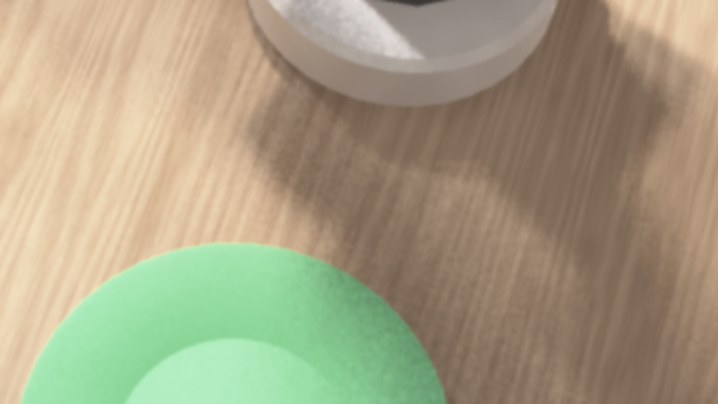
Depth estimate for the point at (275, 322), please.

Close to 607 mm.

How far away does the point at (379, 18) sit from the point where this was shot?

It's about 636 mm away.

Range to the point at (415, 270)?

Around 631 mm.

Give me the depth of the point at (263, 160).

Maybe 645 mm.

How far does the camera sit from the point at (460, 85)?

The camera is 649 mm from the point at (460, 85).

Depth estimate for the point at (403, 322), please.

Roughly 604 mm from the viewpoint.

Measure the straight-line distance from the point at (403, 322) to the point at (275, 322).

I'd say 48 mm.

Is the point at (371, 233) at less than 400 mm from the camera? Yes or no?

no

